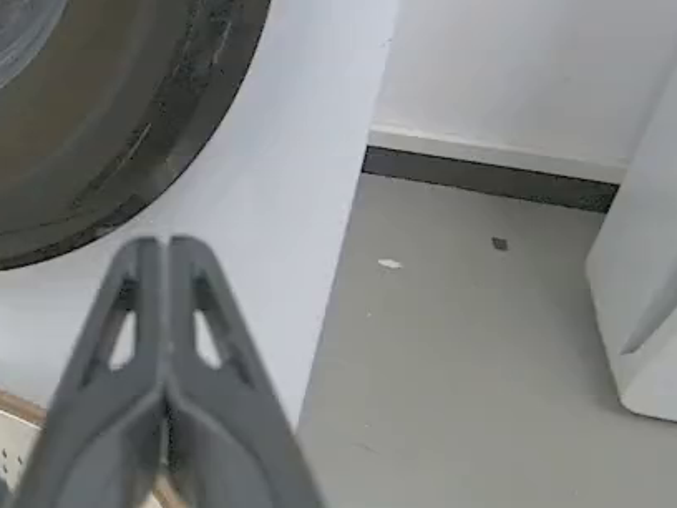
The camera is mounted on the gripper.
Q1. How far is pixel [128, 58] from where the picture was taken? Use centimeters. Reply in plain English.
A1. Pixel [128, 58] sits 39.3cm from the camera.

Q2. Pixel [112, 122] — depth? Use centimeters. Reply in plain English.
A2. Pixel [112, 122] sits 41.3cm from the camera.

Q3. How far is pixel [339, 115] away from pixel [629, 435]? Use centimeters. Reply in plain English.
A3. Taking depth into account, pixel [339, 115] and pixel [629, 435] are 52.4cm apart.

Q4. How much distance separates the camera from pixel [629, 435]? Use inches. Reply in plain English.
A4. Along the camera's viewing axis, pixel [629, 435] is 32.7in out.

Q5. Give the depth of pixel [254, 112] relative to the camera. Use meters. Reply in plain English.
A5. Pixel [254, 112] lies at roughly 0.446m from the camera.

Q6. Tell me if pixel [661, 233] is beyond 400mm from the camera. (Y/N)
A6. Y

